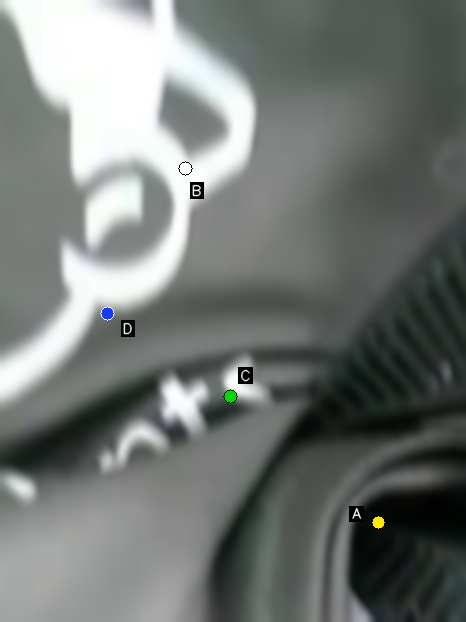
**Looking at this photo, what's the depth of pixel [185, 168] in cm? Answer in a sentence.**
The depth is 15.8cm.

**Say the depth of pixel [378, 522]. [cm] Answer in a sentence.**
Pixel [378, 522] sits about 12.0cm away.

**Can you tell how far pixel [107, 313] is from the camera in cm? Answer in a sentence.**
The depth is 15.4cm.

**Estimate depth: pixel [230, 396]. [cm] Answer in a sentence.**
I'd estimate 15.0cm.

